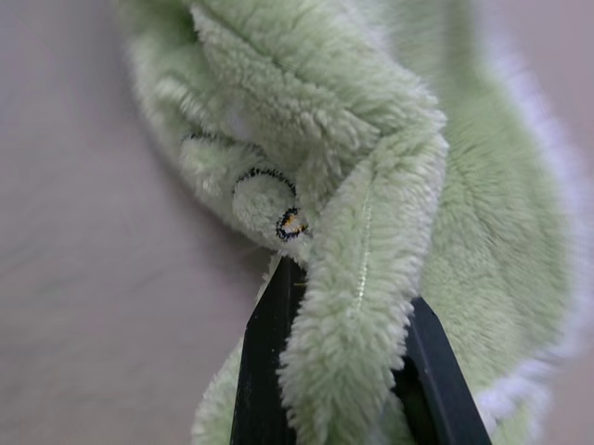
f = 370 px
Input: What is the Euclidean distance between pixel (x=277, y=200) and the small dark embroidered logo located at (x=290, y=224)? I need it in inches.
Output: 0.3 in
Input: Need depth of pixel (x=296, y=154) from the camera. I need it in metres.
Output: 0.072 m
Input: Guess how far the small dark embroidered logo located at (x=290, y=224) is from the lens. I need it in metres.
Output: 0.071 m
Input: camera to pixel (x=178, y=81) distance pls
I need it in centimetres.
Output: 8.3 cm
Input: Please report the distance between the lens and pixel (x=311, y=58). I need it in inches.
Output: 2.5 in
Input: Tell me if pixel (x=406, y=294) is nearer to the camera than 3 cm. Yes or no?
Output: no
